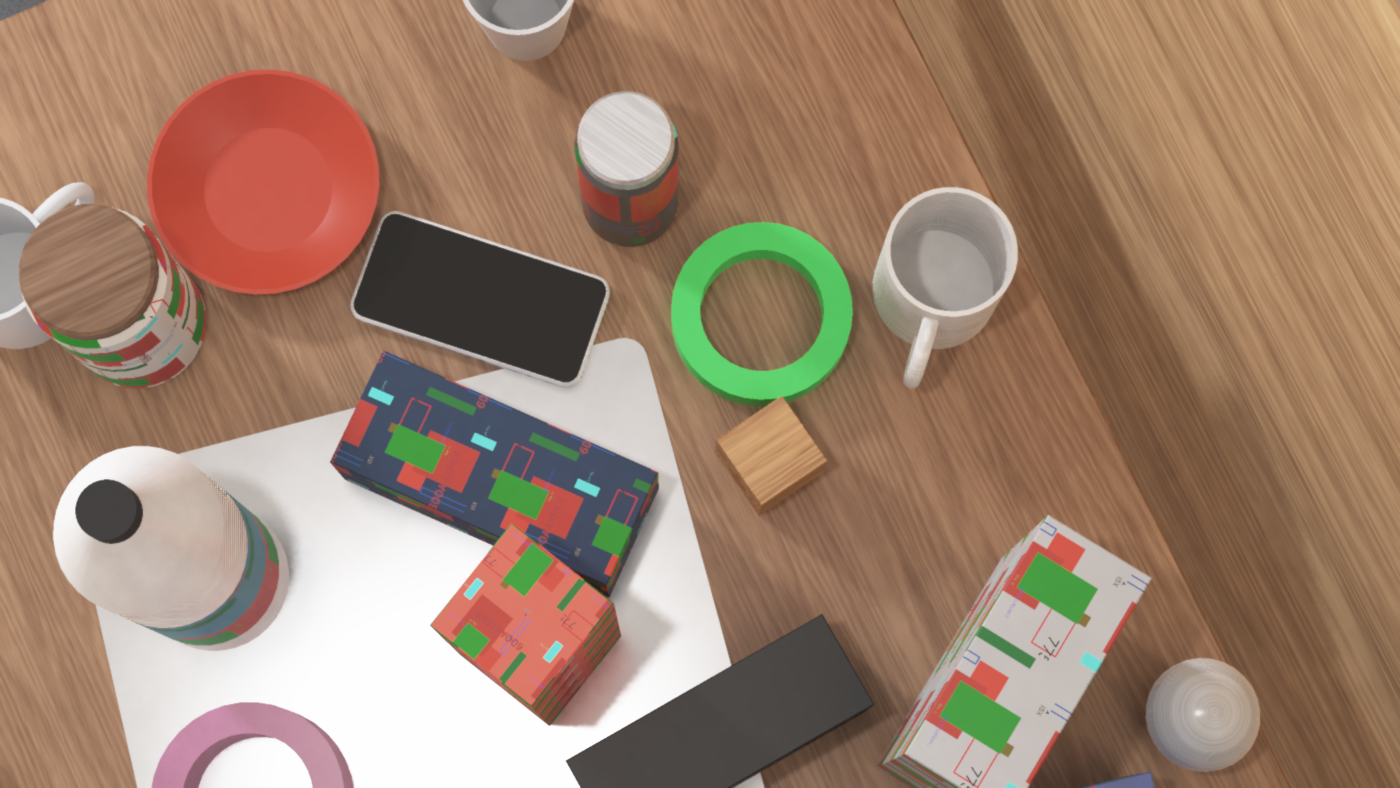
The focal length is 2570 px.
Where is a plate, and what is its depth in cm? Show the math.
Location: (263, 181)
Opposite edges: (147, 181), (378, 181)
Size in the image = 378 − 147 = 231 px
Physical size ≈ 14.2 cm
Distance = focal length × physical size / size in the image = 2570 × 14.2 / 231 = 158.0 cm
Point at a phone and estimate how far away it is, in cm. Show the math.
Location: (480, 299)
Opposite edges: (365, 261), (595, 336)
Size in the image = √((595 − 365)² + (336 − 261)²) = 242 px
Physical size ≈ 15.0 cm
Distance = focal length × physical size / size in the image = 2570 × 15.0 / 242 = 159.3 cm
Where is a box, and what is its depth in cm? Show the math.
Location: (494, 470)
Opposite edges: (354, 410), (636, 536)
Size in the image = √((636 − 354)² + (536 − 410)²) = 309 px
Physical size ≈ 18.2 cm
Distance = focal length × physical size / size in the image = 2570 × 18.2 / 309 = 151.4 cm
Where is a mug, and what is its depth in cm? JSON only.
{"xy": [943, 271], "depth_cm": 160.0}
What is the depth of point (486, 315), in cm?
158.7
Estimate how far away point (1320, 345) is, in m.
1.394
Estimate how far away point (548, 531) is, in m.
1.500
